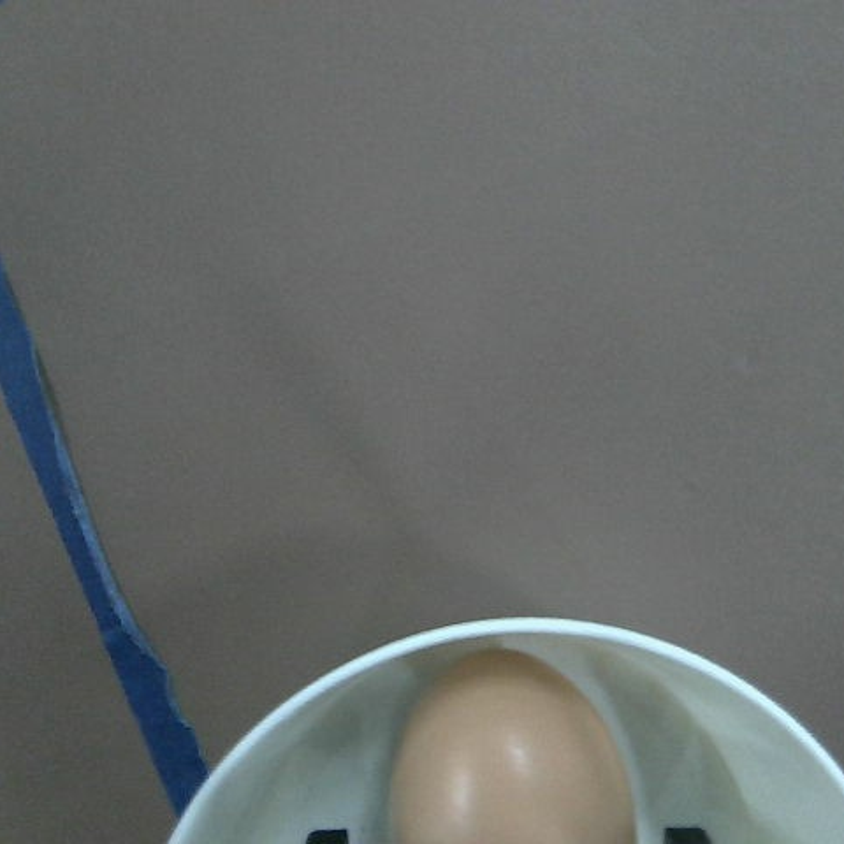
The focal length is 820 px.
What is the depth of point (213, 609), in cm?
17.2
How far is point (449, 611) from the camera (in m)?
0.173
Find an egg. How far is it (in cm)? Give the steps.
Location: (509, 756)
Opposite edges: (398, 746), (616, 746)
Size in the image = 616 - 398 = 218 px
Actual size ≈ 4.2 cm
Depth = focal length · actual size / size in the image = 820 · 4.2 / 218 = 15.8 cm
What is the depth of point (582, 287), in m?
0.175
